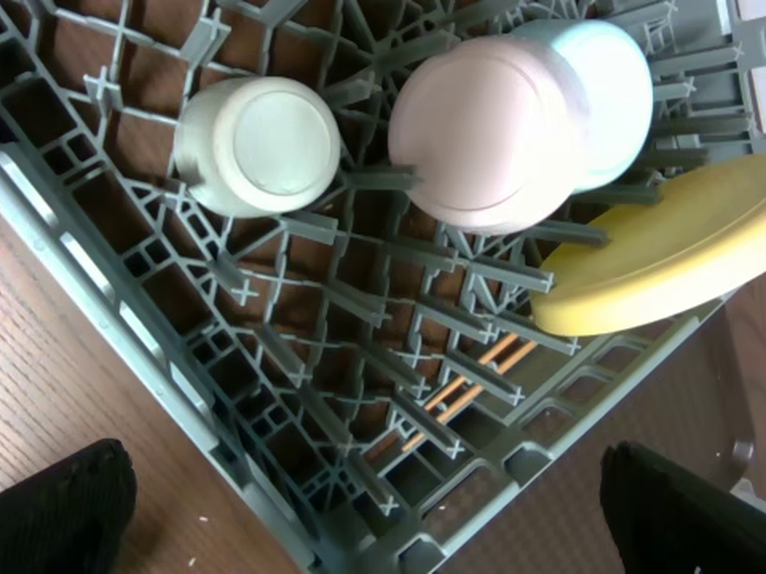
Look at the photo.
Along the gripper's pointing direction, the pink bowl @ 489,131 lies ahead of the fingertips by 217 mm.
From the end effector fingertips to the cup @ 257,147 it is 167 mm.
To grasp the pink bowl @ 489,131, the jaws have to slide right.
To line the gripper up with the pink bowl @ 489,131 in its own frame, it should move 69 mm right and 26 mm up.
